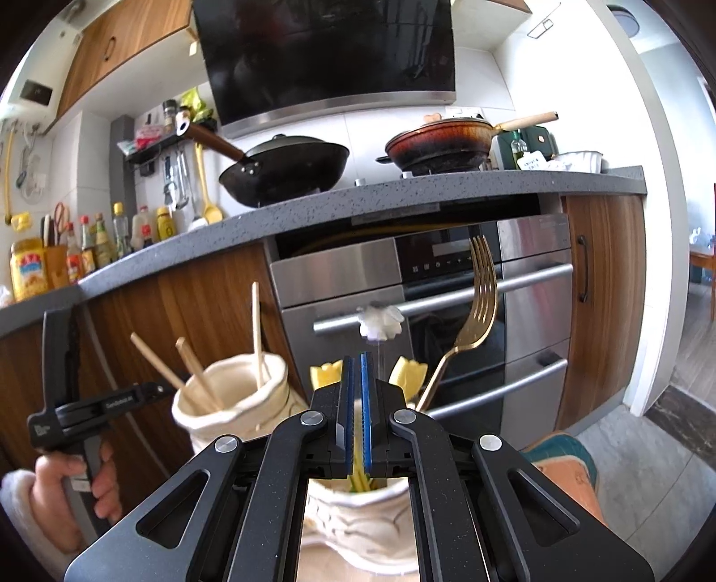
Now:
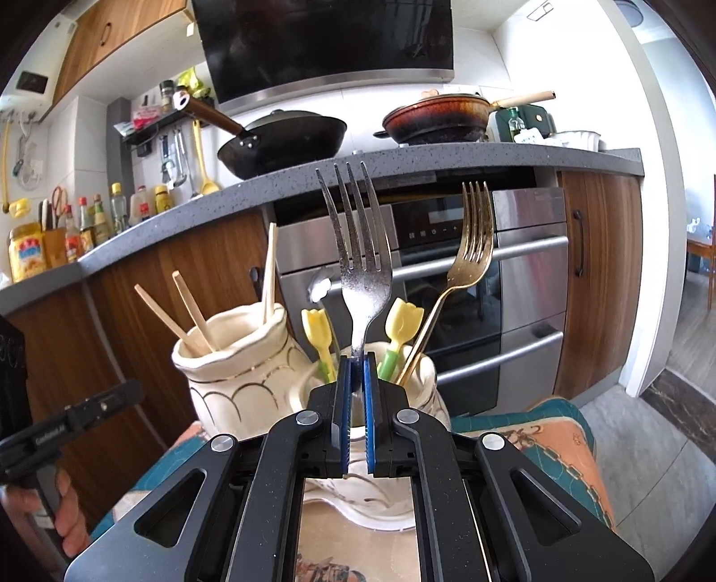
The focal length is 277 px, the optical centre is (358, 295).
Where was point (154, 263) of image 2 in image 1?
[154, 291]
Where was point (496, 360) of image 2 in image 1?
[500, 391]
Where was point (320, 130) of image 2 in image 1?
[322, 157]
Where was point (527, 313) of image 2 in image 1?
[531, 342]
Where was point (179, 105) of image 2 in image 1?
[180, 130]
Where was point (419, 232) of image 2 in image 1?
[423, 265]
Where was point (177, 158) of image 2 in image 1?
[180, 180]
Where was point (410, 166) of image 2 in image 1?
[413, 198]
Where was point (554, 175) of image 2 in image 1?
[558, 200]
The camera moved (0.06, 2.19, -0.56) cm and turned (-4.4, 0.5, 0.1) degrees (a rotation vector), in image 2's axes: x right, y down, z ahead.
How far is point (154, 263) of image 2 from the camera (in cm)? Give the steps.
In image 1: (154, 291)
Lens distortion: too large to triangulate
Depth ~ 40.2 cm
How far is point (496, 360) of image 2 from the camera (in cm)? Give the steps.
In image 1: (500, 391)
Lens distortion: too large to triangulate
Depth ~ 47.8 cm
